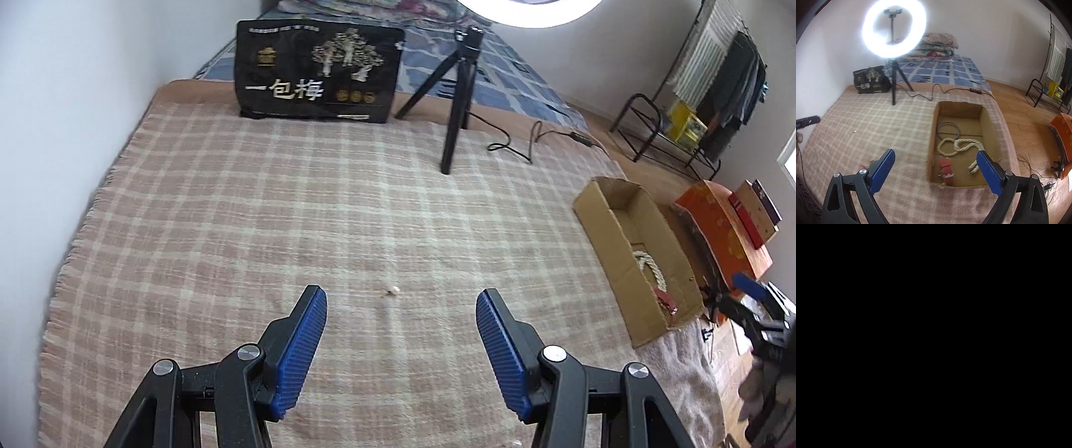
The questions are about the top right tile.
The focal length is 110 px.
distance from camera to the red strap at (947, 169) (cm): 19.6
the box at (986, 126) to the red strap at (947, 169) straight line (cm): 19.6
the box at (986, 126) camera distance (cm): 31.1
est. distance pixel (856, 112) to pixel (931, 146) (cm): 40.3
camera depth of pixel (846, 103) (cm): 45.3
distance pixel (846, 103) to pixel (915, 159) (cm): 54.0
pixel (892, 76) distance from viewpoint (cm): 40.8
